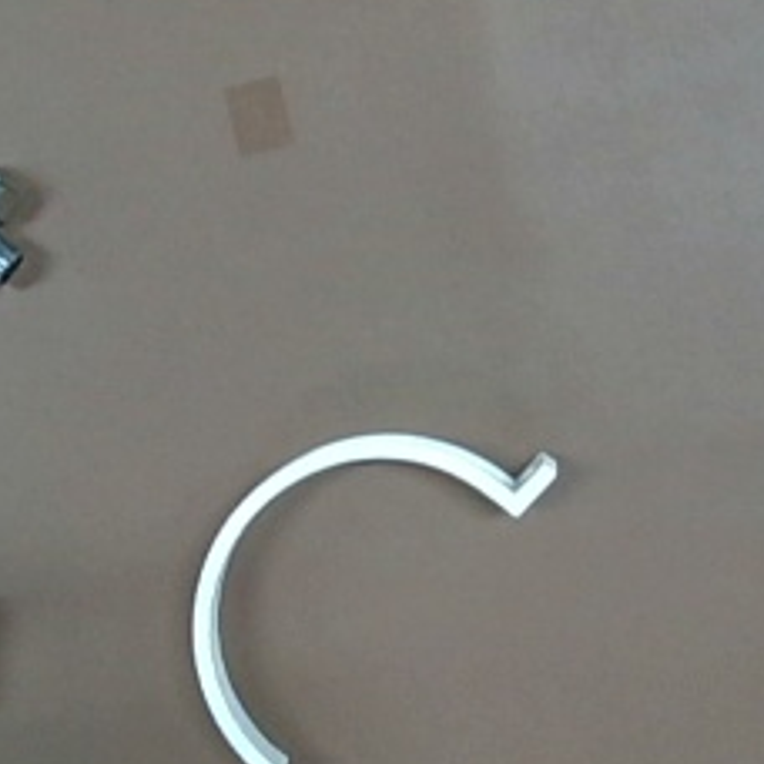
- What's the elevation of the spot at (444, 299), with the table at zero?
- 0.0 cm.
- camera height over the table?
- 55.2 cm.
